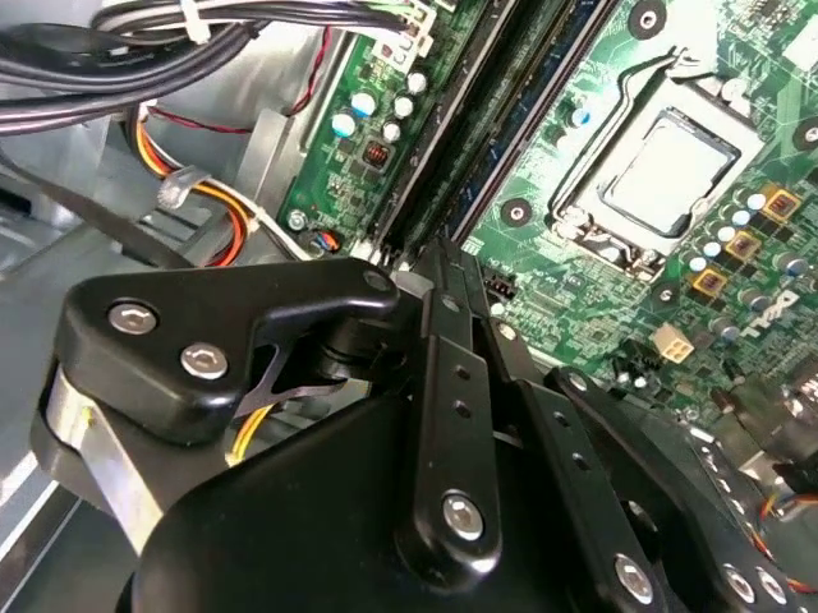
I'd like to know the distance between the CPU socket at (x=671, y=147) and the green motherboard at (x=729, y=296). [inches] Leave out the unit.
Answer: 3.0
